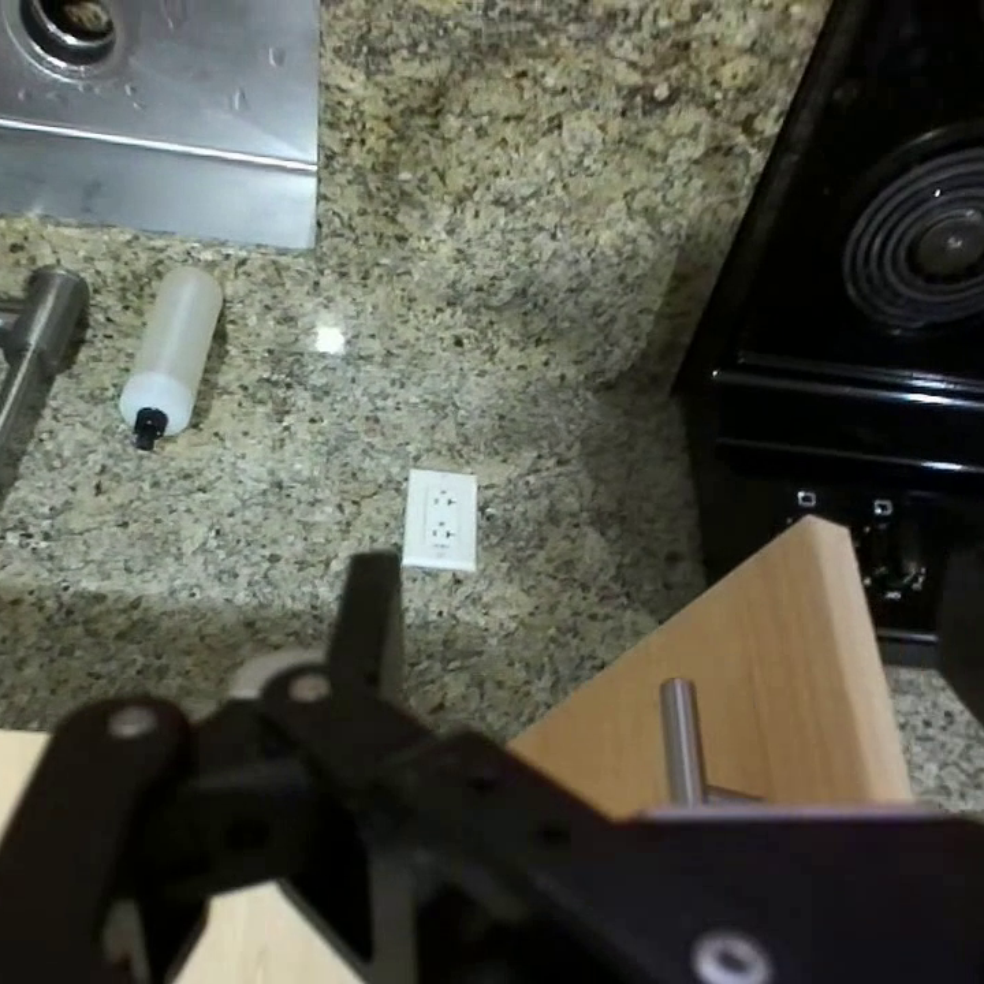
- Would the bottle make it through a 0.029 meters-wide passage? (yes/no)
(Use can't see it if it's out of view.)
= No
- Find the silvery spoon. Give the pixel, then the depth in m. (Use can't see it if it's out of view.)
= can't see it
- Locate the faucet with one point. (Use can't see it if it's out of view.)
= column 44, row 323
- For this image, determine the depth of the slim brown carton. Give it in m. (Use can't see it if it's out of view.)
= can't see it
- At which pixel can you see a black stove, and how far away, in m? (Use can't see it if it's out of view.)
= column 976, row 343, 0.961 meters
